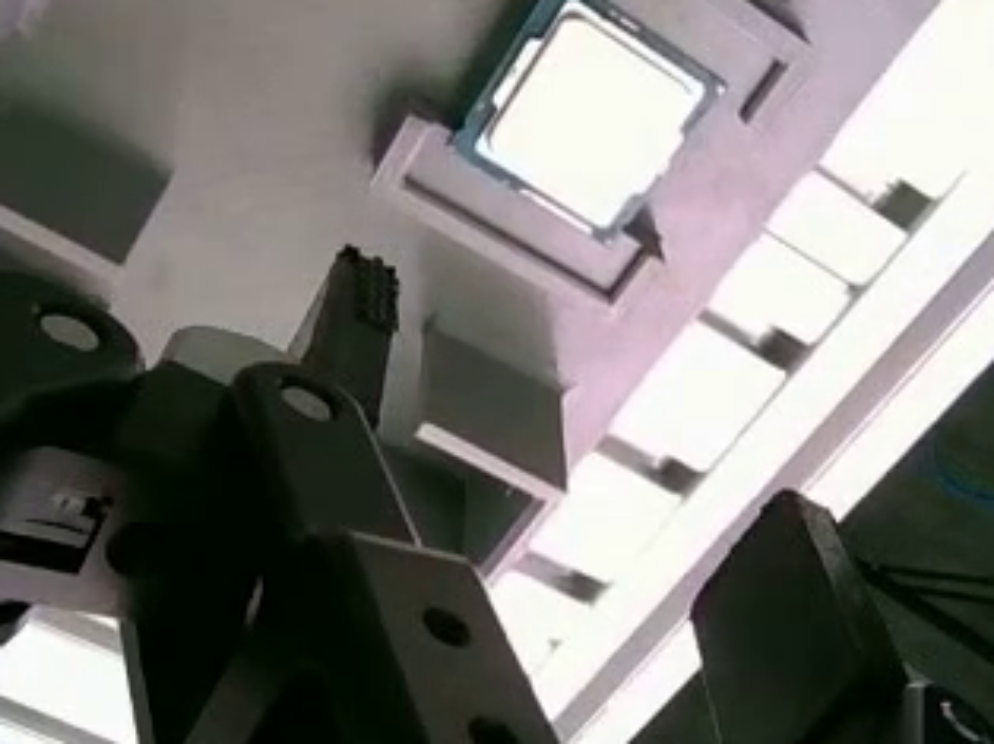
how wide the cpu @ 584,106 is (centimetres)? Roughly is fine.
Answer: 4 centimeters.
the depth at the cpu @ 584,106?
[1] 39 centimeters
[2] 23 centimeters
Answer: [2] 23 centimeters
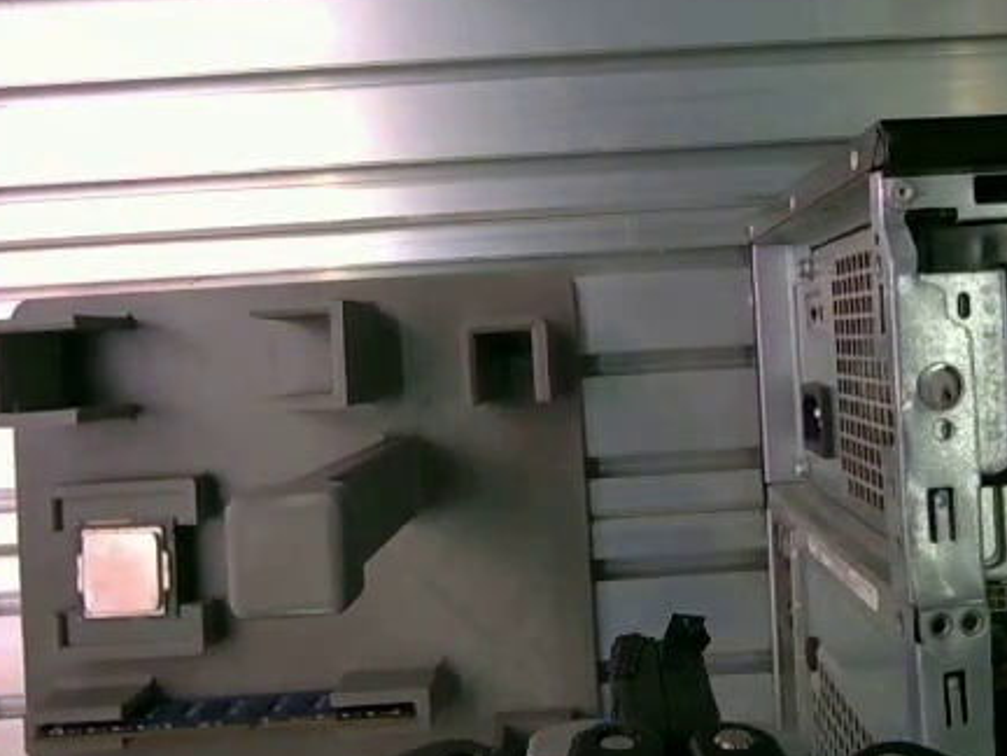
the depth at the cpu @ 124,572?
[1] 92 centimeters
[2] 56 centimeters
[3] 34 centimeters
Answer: [3] 34 centimeters
